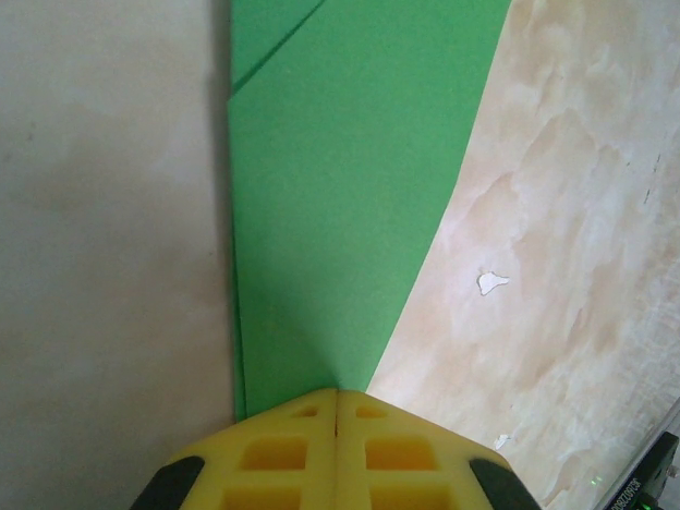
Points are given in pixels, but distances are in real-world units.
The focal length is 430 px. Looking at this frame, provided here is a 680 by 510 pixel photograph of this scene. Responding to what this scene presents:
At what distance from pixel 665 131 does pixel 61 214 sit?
214 millimetres

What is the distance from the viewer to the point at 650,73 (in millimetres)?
152

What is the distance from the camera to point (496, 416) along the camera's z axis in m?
0.150

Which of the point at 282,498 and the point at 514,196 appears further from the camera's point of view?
the point at 514,196

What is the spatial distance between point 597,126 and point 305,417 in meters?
0.129

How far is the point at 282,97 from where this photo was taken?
65mm

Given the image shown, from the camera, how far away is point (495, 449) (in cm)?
15.7

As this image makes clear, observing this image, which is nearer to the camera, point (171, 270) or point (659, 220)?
point (171, 270)

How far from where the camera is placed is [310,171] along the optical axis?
0.072 metres

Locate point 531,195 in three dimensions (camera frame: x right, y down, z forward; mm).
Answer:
(55, -17, 124)

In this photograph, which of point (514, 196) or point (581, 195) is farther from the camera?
point (581, 195)

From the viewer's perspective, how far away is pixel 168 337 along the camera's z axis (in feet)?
0.218

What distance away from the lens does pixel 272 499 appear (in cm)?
6.0

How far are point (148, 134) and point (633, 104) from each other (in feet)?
0.533

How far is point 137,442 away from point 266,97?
0.058 meters

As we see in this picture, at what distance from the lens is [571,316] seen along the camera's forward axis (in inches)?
6.60

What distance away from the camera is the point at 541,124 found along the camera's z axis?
0.117 m

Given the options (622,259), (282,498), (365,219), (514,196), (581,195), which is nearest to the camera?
(282,498)

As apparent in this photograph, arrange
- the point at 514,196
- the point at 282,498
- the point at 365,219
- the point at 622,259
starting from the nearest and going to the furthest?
the point at 282,498 → the point at 365,219 → the point at 514,196 → the point at 622,259

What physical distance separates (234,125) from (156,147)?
0.038 feet

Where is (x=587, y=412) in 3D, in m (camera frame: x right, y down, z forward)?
(0.125, 0.079, 0.215)

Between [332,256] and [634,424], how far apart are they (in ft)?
1.020

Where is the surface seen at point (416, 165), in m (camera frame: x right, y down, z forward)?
(0.016, -0.018, 0.088)
